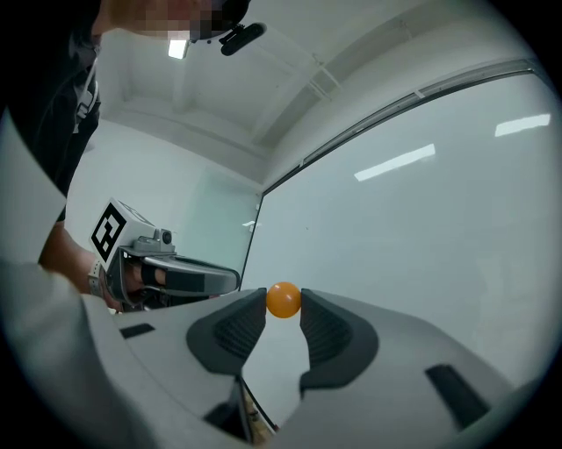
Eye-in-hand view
the smooth round orange magnet near (284, 300) depth value = 0.11 meters
pixel (262, 222) depth (from camera) = 0.65 meters
which farther pixel (270, 130) or pixel (204, 195) = pixel (270, 130)
camera proximity pixel (241, 139) vs pixel (302, 248) = pixel (302, 248)
Euclidean the smooth round orange magnet near (284, 300)–pixel (270, 130) = 2.66 meters
depth of pixel (234, 166) = 2.09 meters
sensor-to-pixel (229, 151) distance = 2.10 meters
3D dist pixel (262, 222) to pixel (204, 195) = 1.32 meters
